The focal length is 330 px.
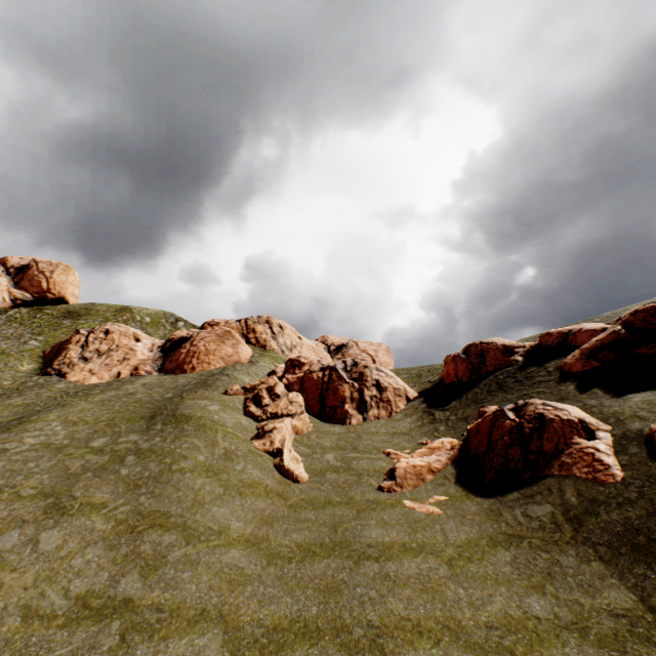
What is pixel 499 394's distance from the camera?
22.6 m

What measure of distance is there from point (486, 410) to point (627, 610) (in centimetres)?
1133

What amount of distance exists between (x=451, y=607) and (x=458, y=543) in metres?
2.77

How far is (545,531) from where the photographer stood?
36.4 ft

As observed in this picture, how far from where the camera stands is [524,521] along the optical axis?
38.8 feet

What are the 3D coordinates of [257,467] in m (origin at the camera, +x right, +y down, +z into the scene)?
(-3.64, 7.25, 17.00)

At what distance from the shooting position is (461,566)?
10.5 m

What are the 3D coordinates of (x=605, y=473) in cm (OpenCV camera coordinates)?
(1022, 534, 1209)

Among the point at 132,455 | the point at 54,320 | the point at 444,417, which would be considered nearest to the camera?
the point at 132,455

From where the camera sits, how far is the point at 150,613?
9.27 metres

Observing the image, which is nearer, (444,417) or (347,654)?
(347,654)

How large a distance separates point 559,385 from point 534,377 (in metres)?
2.68

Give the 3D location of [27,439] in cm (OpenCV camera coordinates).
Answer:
(-1665, 616, 1816)

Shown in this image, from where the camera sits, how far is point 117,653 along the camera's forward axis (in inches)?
324

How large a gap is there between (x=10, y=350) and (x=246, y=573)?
44730 millimetres

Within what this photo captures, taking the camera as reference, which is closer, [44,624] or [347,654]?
[347,654]

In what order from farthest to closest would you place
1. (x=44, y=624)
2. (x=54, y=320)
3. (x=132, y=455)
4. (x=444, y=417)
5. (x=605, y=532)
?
(x=54, y=320)
(x=444, y=417)
(x=132, y=455)
(x=605, y=532)
(x=44, y=624)

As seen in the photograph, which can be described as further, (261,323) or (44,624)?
(261,323)

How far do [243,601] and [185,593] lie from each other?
1.81m

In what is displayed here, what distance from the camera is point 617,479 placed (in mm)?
11688

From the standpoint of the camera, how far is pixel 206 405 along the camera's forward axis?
71.8ft

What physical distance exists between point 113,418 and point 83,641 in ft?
47.4

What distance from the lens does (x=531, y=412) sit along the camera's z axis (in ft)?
51.3
